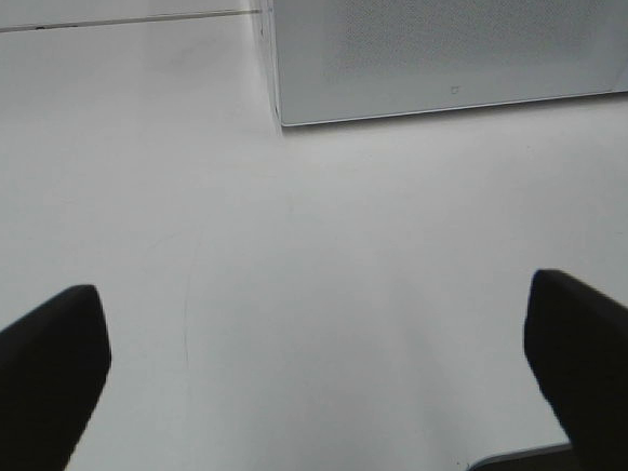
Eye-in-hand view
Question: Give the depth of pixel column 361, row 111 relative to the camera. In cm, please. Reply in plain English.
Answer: Pixel column 361, row 111 sits about 51.1 centimetres away.

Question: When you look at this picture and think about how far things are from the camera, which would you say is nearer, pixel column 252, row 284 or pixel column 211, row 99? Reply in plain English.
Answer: Going with pixel column 252, row 284.

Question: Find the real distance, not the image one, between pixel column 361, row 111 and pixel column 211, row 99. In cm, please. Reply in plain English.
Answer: The distance is about 16.9 centimetres.

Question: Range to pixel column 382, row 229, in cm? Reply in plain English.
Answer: Looks like 45.8 centimetres.

